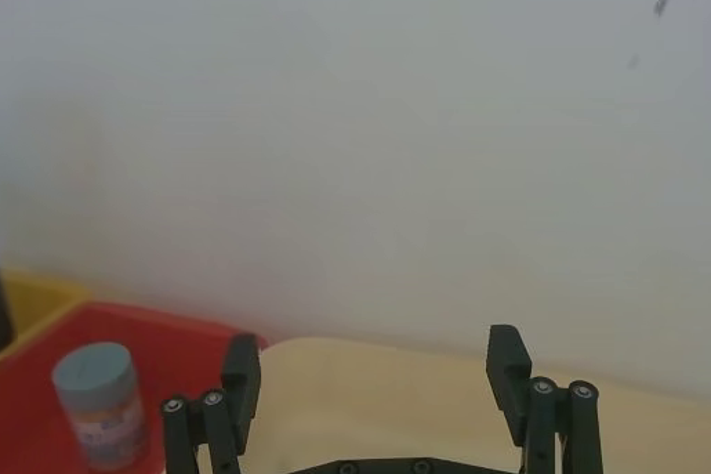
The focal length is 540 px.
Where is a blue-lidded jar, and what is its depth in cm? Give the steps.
Position in the image: (95, 379)
Opposite edges: (83, 348), (127, 464)
Apparent span = sqrt((127 - 83)**2 + (464 - 348)**2) = 124 px
Real span ~ 8.8 cm
Distance = focal length * real span / apparent span = 540 * 8.8 / 124 = 38.3 cm
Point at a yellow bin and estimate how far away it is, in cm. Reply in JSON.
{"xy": [40, 300], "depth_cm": 48.8}
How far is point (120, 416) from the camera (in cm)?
36.7
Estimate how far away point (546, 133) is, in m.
0.328
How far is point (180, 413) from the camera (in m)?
0.141
